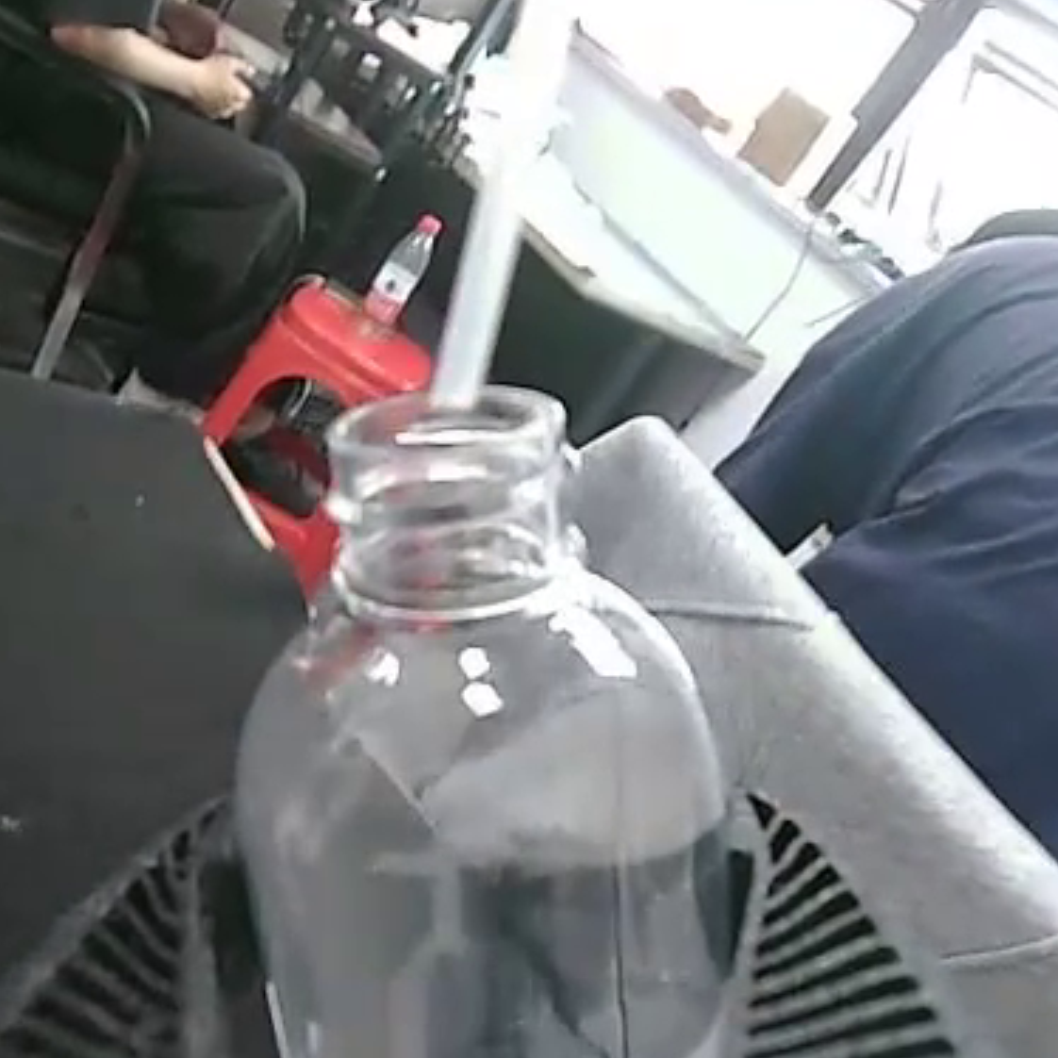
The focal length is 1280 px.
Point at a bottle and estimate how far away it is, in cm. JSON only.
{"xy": [400, 275], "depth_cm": 143.4}
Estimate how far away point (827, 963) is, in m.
0.103
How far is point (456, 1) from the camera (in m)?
1.569
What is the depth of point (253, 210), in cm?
140.4
